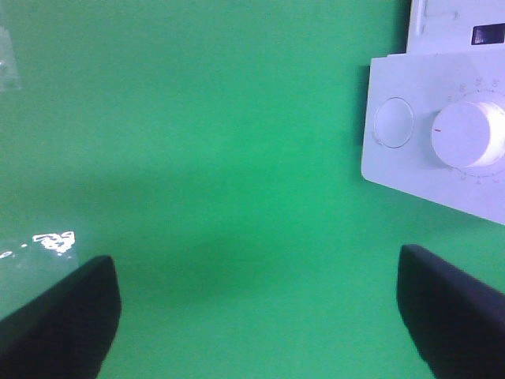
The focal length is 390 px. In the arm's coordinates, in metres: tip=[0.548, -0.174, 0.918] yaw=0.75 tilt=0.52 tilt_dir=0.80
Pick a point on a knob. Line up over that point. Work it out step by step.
Knob: at (469, 128)
Going straight down, the gripper lands at: (127, 154)
Error right in the image ≈ 0.150 m
Error up in the image ≈ 0.024 m
Image right, in the arm's axes = (cos(yaw), sin(yaw)) = (cos(0.75), sin(0.75)) = (0.732, 0.682)
Image up, in the arm's axes = (-sin(yaw), cos(yaw)) = (-0.682, 0.732)
Move = error right × image right + error up × image up = 0.150 × (0.732, 0.682) + 0.024 × (-0.682, 0.732) = (0.093, 0.120) m
Target = tip + move = (0.548, -0.174) + (0.093, 0.120) = (0.641, -0.054) m
Distance to move = √(0.093² + 0.120²) = 0.152 m
Lined up before moving (within 0.02 m)? 0.152 ≥ 0.02, so no
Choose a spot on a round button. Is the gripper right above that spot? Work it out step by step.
Round button: at (393, 125)
Going straight down, the gripper lands at: (127, 154)
Error right in the image ≈ 0.167 m
Error up in the image ≈ 0.012 m
Image right, in the arm's axes = (cos(yaw), sin(yaw)) = (cos(0.75), sin(0.75)) = (0.732, 0.682)
Image up, in the arm's axes = (-sin(yaw), cos(yaw)) = (-0.682, 0.732)
Move = error right × image right + error up × image up = 0.167 × (0.732, 0.682) + 0.012 × (-0.682, 0.732) = (0.114, 0.123) m
Target = tip + move = (0.548, -0.174) + (0.114, 0.123) = (0.662, -0.051) m
Distance to move = √(0.114² + 0.123²) = 0.168 m
Lined up (within 0.02 m)? 0.168 ≥ 0.02, so no
